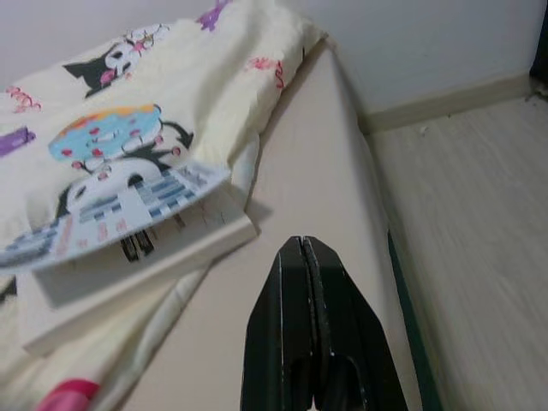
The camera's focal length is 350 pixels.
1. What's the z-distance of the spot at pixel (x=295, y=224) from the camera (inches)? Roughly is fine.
It's 13 in away.
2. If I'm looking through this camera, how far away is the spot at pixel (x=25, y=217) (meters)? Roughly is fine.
0.37 m, roughly.
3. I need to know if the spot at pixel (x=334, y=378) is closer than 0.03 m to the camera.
no
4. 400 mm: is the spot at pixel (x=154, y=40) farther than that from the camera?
yes
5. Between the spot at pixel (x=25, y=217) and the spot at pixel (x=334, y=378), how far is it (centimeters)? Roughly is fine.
approx 41 cm
